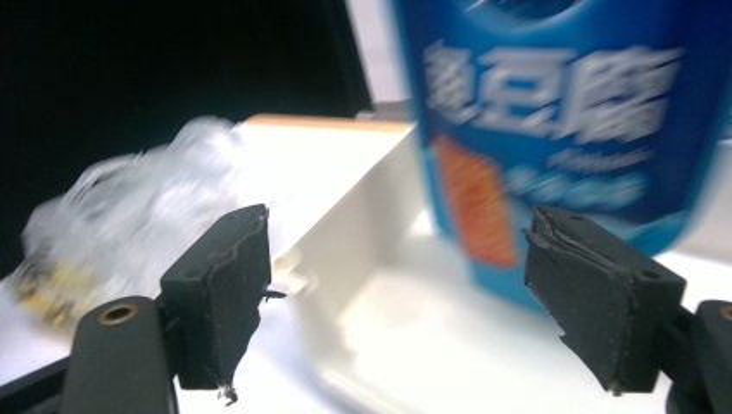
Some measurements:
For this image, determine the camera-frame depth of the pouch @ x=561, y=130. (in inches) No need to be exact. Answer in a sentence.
Looking through the camera, the pouch @ x=561, y=130 is about 7 in away.

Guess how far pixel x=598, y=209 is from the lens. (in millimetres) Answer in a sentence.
Seen from the camera, pixel x=598, y=209 lies at a depth of 183 mm.

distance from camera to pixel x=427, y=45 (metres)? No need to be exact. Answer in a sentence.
In this image, the depth of pixel x=427, y=45 is roughly 0.19 m.

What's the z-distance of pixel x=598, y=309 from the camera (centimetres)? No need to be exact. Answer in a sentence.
In camera coordinates, pixel x=598, y=309 has a depth of 7 cm.

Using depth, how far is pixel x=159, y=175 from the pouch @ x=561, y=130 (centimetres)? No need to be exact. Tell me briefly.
Straight-line distance, pixel x=159, y=175 to the pouch @ x=561, y=130: 35 cm.

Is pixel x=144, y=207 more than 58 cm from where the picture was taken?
No.

